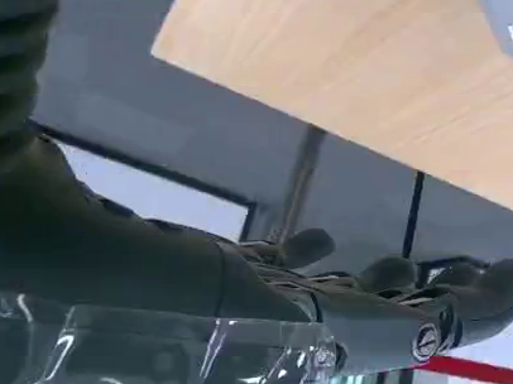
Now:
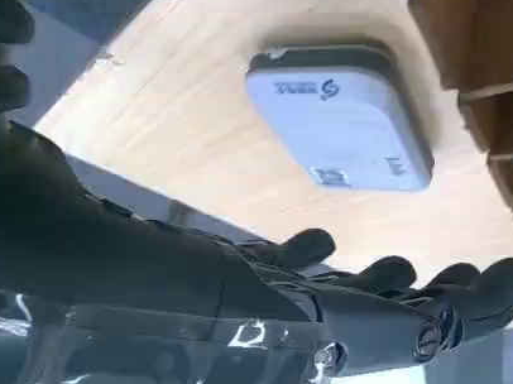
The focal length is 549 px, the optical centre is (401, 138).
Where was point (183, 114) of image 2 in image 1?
out of view
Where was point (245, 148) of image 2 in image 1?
[407, 28]
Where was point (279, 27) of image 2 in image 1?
out of view
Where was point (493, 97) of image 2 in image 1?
out of view
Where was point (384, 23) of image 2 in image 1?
out of view
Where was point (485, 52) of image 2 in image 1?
out of view
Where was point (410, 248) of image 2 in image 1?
out of view
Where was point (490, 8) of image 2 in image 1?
out of view
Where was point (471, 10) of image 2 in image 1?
out of view
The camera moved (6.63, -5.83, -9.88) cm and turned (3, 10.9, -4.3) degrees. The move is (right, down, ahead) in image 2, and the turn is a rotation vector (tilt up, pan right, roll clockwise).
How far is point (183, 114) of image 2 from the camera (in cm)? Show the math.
Match in image 1: out of view, so can't triangulate
Estimated depth ≈ 39.5 cm
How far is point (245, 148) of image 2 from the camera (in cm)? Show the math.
Match in image 1: (407, 28)
Lens distortion: small
Without the rotation = (407, 28) rotated by (-3, -10.9, 4.3) degrees = (309, 53)
Parallax in y = 53 − 148 = -95 px
Pixels from centre = 53 − 138 = -85 px
Depth = (focal length × move down − pixels from centre × move ahead) ÷ parallax = (549 × (-5.83) − (-85) × (-9.88)) ÷ (-95) = (-3200.67 − 839.8) ÷ (-95) = -4040.47 ÷ (-95) = 42.5 cm
